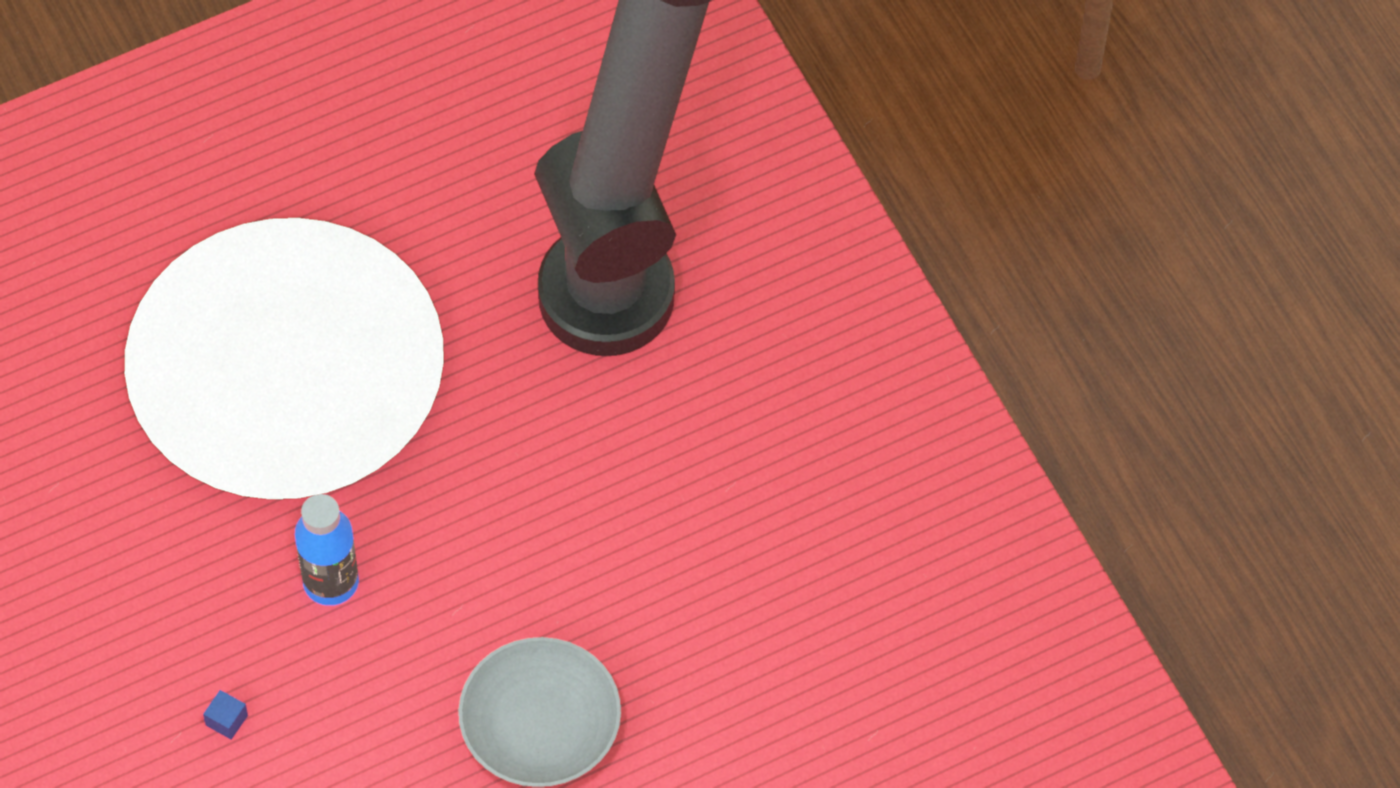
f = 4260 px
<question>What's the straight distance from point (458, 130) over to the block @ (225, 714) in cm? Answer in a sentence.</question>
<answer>My estimate is 59 centimetres.</answer>
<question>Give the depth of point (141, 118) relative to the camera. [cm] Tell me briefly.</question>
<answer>Roughly 373 centimetres from the viewpoint.</answer>
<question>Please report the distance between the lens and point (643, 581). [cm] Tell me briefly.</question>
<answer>About 353 centimetres.</answer>
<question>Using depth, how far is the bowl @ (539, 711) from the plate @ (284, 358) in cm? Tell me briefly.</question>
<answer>Approximately 39 centimetres.</answer>
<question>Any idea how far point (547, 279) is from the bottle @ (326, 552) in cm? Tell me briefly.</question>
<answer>roughly 34 centimetres</answer>
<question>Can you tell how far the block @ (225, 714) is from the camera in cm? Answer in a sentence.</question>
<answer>I'd say 344 centimetres.</answer>
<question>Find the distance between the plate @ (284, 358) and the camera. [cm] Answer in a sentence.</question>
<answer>That's 362 centimetres.</answer>
